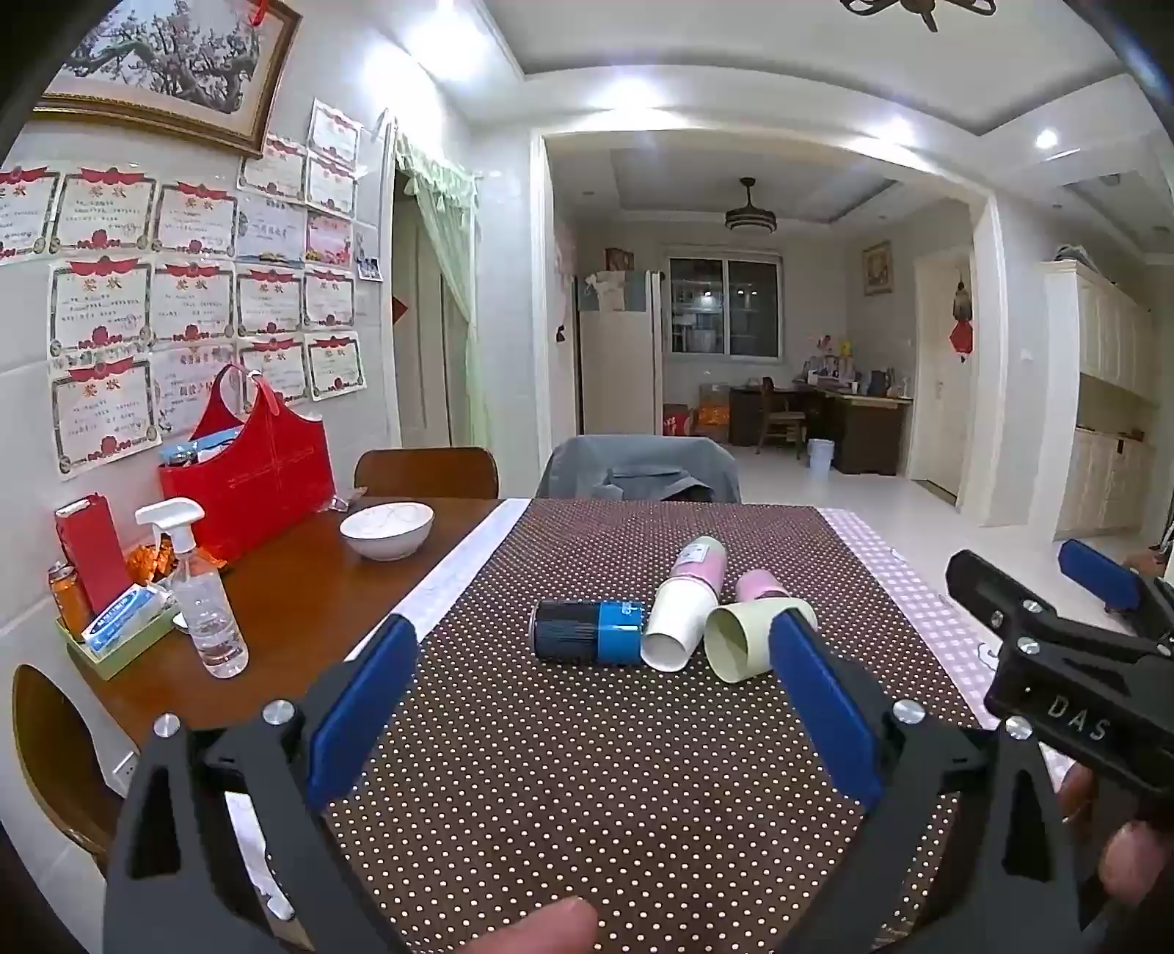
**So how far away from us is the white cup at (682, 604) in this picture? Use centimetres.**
45

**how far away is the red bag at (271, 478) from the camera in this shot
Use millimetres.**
765

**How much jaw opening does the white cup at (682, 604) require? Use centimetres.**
6

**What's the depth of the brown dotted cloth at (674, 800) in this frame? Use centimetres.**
28

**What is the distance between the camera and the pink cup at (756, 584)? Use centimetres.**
49

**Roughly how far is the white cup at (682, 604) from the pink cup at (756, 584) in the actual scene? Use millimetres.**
107

